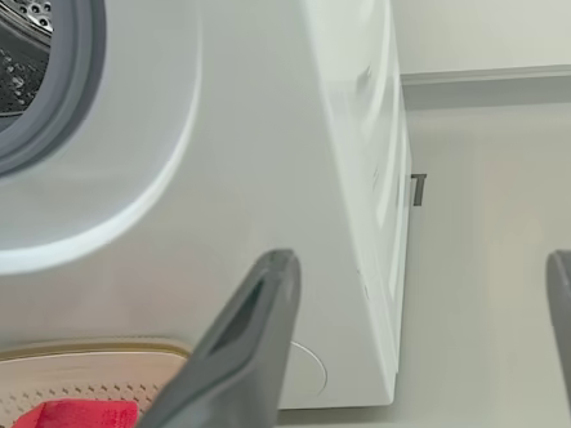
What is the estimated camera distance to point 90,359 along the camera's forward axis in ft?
1.85

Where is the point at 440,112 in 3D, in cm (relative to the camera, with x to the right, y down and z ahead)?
(27.7, -18.4, 113.0)

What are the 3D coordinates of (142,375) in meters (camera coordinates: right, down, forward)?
(-0.122, 0.139, 0.560)

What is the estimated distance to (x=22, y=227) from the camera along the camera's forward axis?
53.0cm

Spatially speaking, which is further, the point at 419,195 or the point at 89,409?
the point at 419,195

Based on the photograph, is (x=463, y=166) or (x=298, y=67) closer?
(x=298, y=67)

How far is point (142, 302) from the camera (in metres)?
0.54

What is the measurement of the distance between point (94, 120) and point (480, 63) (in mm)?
721

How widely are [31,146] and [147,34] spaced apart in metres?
0.13

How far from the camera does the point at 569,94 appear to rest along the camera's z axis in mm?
1082

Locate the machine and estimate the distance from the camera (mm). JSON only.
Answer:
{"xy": [297, 72], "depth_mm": 400}

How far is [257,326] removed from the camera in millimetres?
94

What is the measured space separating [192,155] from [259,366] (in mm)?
366

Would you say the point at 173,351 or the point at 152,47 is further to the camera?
the point at 173,351

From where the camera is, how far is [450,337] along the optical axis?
67.8cm

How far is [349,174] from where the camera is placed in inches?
18.15

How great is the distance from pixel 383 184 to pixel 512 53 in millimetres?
505

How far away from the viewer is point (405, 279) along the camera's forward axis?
2.543ft
